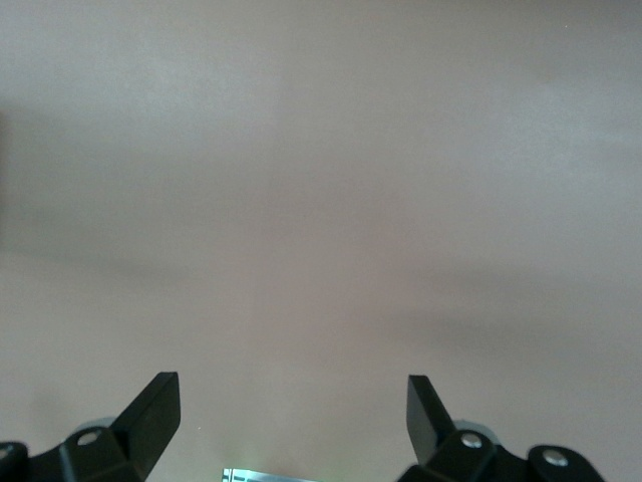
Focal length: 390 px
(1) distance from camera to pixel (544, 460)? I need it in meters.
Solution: 0.095 m
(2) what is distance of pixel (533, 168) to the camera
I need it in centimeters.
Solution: 54.7 cm
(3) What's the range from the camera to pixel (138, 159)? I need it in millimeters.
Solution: 566 mm
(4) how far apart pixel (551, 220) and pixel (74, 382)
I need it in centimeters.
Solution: 80.1 cm
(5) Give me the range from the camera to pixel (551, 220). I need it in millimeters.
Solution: 561 mm
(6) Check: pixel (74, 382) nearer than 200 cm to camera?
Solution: Yes
